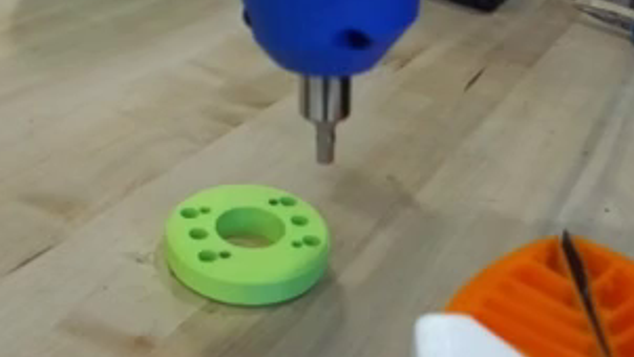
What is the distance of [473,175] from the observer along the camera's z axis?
534 millimetres

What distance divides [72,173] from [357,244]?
7.03 inches

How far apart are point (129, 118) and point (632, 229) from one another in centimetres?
35.1

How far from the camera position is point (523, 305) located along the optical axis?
0.136 meters

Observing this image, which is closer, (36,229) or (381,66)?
(36,229)

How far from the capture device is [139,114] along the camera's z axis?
545mm

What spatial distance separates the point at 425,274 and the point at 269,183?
121 mm

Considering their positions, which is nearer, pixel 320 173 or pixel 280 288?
pixel 280 288

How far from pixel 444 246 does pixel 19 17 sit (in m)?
0.404

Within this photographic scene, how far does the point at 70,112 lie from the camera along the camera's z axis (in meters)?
0.536

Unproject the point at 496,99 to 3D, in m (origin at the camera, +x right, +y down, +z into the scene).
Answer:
(0.152, -0.066, 0.639)

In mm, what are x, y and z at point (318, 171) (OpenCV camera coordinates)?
(1, -5, 515)

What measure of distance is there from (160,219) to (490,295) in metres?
0.334

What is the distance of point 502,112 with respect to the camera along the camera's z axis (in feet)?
2.039

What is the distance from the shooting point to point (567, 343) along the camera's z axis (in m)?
0.128

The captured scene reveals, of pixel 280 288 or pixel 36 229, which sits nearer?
pixel 280 288

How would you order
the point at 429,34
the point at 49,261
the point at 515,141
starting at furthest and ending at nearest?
1. the point at 429,34
2. the point at 515,141
3. the point at 49,261

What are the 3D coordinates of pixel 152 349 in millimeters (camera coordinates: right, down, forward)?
(-78, 81, 367)

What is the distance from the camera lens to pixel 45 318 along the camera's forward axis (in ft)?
1.234

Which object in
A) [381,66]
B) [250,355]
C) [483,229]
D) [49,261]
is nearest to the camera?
[250,355]

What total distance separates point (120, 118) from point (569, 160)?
32.8cm

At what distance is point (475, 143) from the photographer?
0.572m

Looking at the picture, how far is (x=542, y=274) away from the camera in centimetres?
14.5
